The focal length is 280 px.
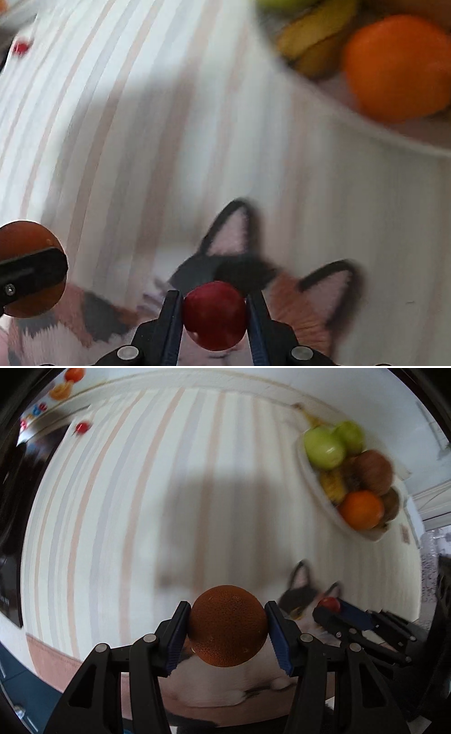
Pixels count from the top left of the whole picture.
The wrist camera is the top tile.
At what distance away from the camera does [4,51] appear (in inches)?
13.96

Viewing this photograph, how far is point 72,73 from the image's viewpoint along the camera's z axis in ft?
0.83

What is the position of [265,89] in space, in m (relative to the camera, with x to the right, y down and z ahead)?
(0.028, -0.065, 0.186)

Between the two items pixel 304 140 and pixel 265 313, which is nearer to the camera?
pixel 265 313

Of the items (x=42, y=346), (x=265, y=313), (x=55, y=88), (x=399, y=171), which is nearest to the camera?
(x=265, y=313)

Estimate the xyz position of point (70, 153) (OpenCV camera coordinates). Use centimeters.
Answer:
(-13.2, -3.0, 21.6)

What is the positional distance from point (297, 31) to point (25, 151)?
0.27 m

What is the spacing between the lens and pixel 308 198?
0.16 m

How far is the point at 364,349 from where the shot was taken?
0.12m

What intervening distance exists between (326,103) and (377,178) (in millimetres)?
53

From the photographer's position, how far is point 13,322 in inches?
7.21

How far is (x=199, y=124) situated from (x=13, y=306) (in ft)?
0.53

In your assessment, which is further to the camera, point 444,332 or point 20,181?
point 20,181

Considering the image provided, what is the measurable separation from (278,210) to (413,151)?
0.10 m

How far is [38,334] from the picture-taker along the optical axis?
0.17 metres

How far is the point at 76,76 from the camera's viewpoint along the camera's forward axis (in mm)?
249

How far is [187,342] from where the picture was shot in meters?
0.15
